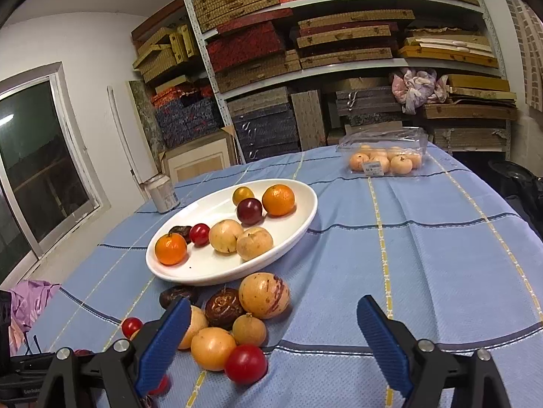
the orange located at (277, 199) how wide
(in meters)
I'd estimate 0.048 metres.
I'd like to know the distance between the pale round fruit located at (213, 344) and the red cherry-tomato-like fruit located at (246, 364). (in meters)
Somewhere around 0.034 metres.
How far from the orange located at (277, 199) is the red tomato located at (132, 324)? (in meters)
Around 0.252 metres, point to point.
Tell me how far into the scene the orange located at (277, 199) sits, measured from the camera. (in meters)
About 0.325 metres.
